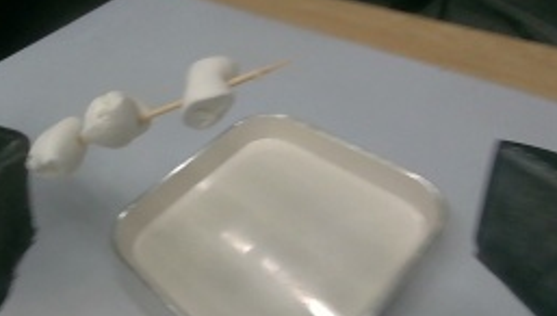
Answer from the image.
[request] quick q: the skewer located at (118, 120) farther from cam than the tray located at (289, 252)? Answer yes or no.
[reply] no
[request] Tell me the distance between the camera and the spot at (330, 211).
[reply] approximately 295mm
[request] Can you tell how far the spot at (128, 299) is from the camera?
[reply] approximately 263mm
